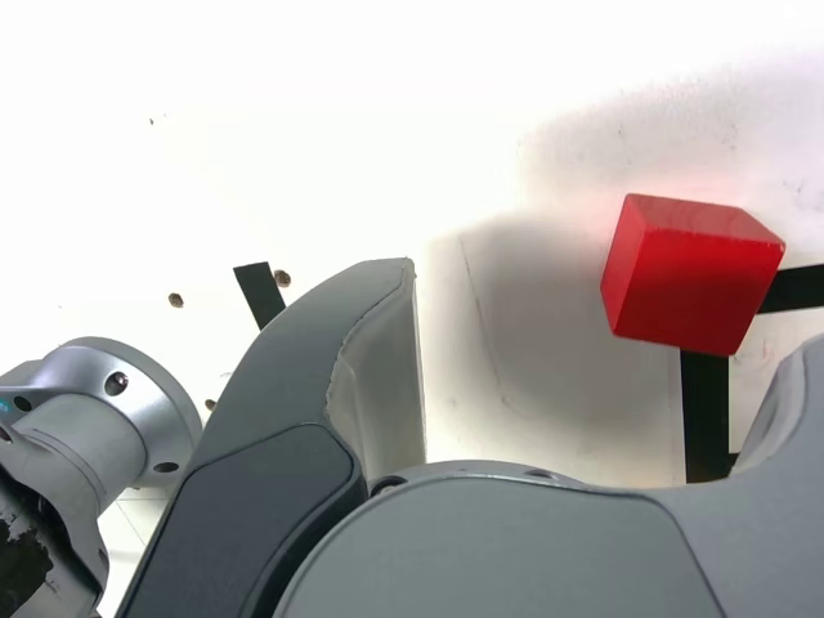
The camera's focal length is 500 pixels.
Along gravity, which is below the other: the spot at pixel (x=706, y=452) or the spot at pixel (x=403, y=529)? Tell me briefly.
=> It's the spot at pixel (x=706, y=452).
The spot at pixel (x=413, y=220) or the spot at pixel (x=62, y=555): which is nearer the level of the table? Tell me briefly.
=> It's the spot at pixel (x=413, y=220).
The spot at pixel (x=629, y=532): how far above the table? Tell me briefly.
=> It's 157 mm up.
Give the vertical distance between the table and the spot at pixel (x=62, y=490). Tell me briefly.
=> Its height is 71 mm.
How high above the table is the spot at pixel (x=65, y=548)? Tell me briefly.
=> Its height is 79 mm.
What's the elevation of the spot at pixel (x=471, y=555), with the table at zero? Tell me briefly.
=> It's 162 mm up.
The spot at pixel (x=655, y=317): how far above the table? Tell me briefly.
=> Its height is 39 mm.
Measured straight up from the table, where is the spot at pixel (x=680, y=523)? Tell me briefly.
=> It's 154 mm up.
